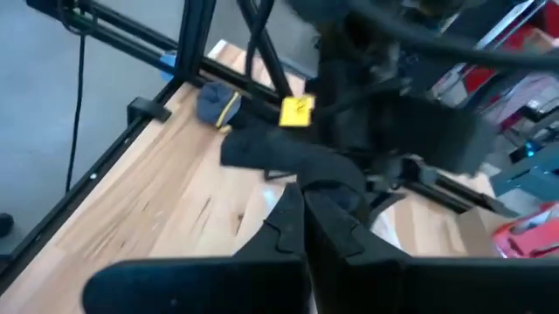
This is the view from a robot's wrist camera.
Report the depth value at pixel column 134, row 211.
=> 34.6 cm
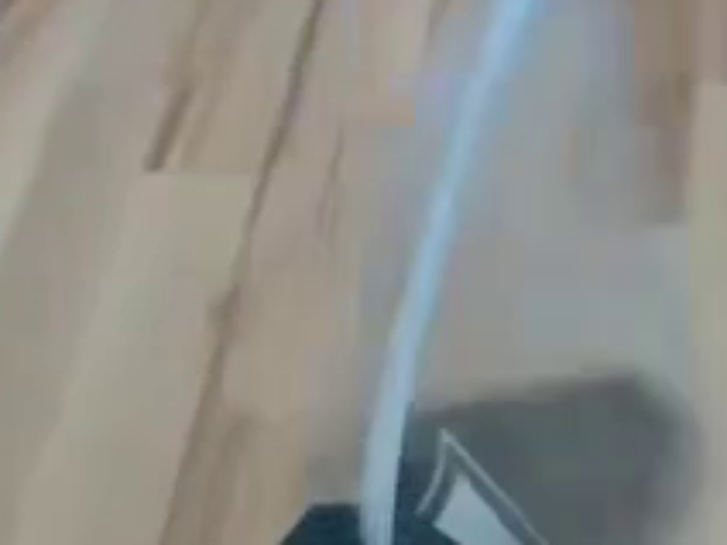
Report the depth value at pixel column 53, row 32.
=> 42.6 cm
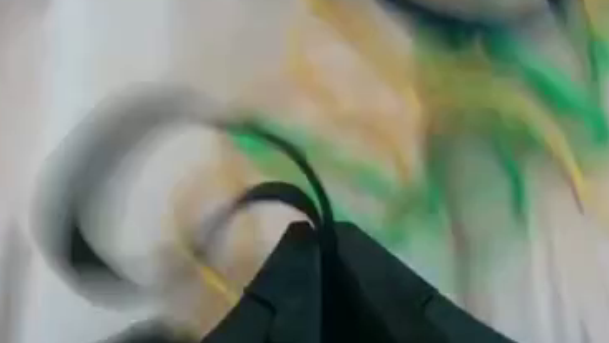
Report the depth value at pixel column 455, row 91.
=> 19.6 cm
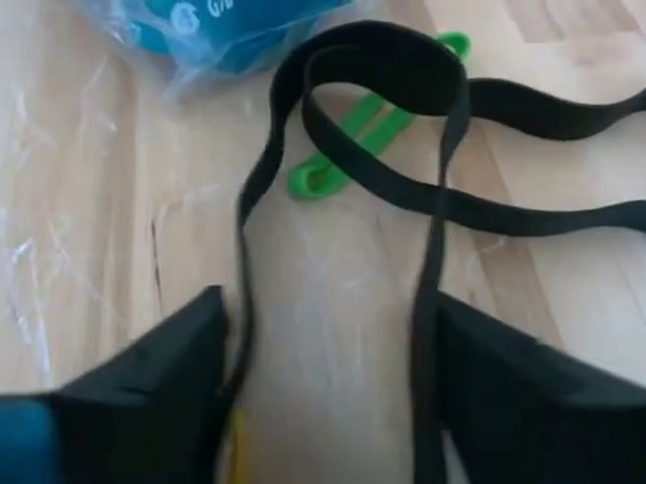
Report the depth value at pixel column 59, row 188.
=> 12.0 cm
